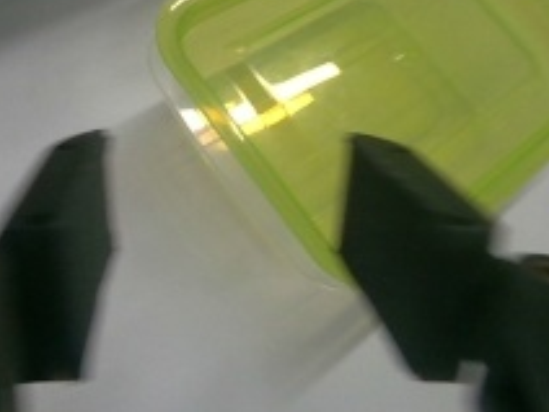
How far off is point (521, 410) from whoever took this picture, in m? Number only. 0.067
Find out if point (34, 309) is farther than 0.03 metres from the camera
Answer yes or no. yes
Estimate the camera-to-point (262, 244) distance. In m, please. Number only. 0.204
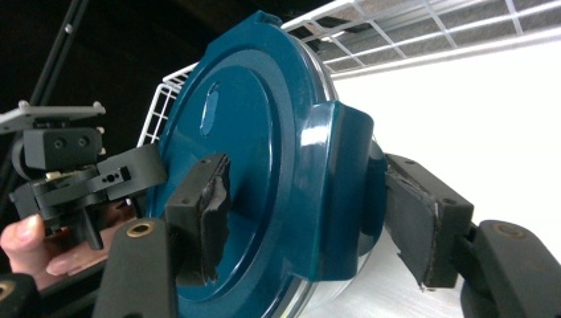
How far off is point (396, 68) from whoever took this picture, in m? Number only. 0.158
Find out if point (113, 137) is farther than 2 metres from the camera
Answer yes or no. no
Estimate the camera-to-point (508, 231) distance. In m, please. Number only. 0.061
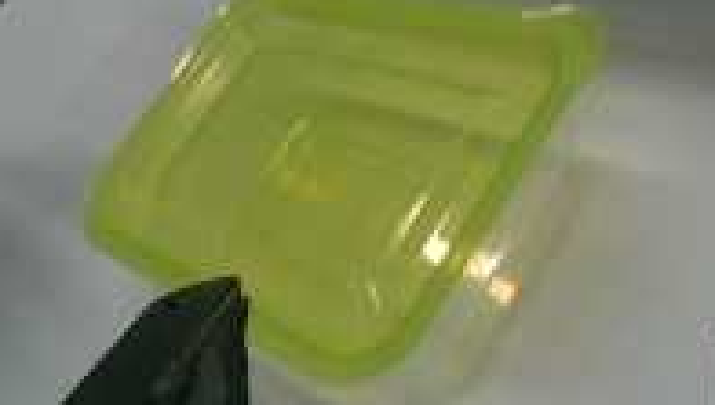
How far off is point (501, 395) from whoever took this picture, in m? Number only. 0.209
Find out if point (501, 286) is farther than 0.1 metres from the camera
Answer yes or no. yes
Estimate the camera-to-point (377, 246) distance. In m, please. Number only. 0.258
